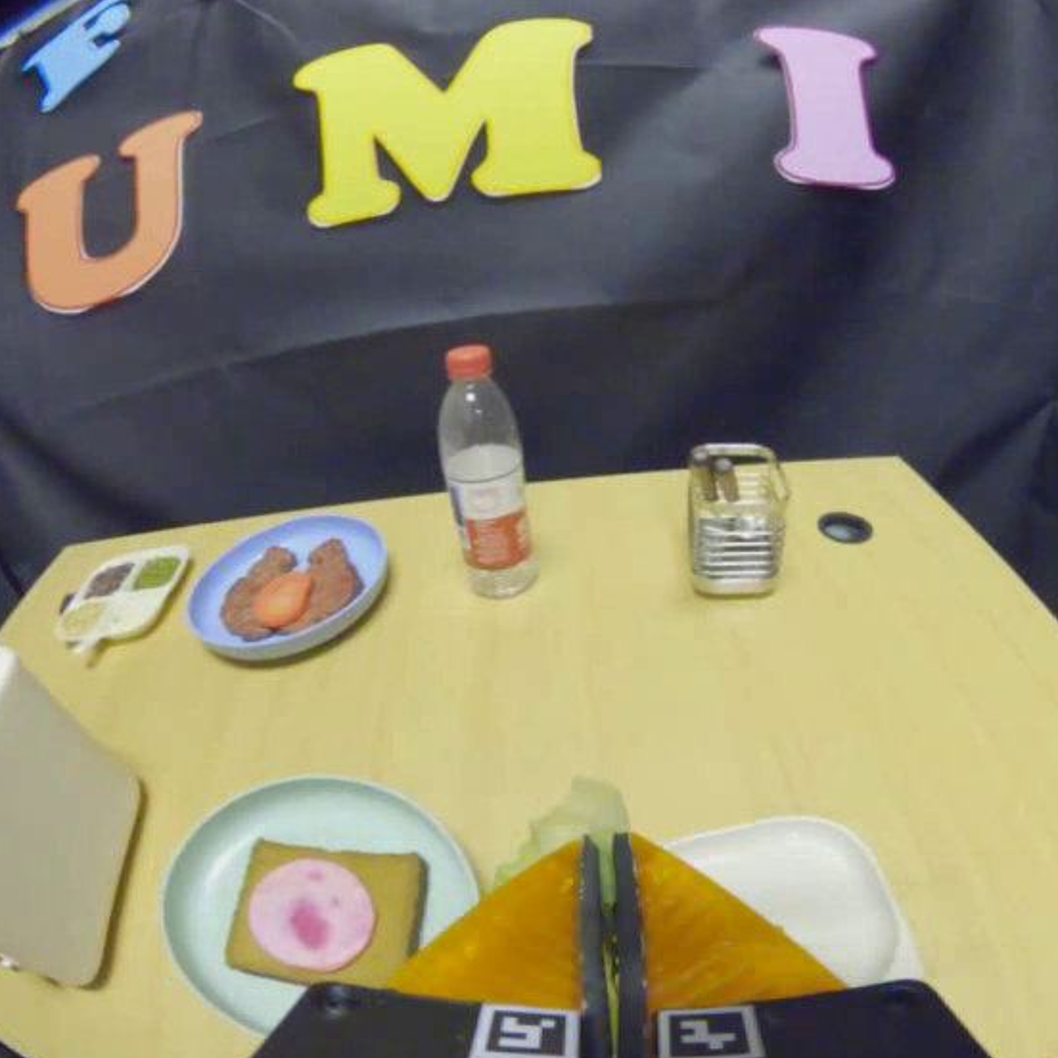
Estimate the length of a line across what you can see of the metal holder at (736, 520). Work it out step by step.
Physical span ≈ 7.7 cm
Edge pixels: (689, 520), (784, 520)
Span in pixels = 784 − 689 = 95 px
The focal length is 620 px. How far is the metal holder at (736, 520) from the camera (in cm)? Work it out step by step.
Distance from the camera = focal length × physical span ÷ span in pixels = 620 × 7.7 ÷ 95 = 50.3 cm
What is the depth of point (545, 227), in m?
0.608
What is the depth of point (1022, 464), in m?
0.833
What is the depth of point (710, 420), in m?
0.797
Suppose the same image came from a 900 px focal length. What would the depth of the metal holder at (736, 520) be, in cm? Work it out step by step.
Distance from the camera = focal length × physical span ÷ span in pixels = 900 × 7.7 ÷ 95 = 72.9 cm
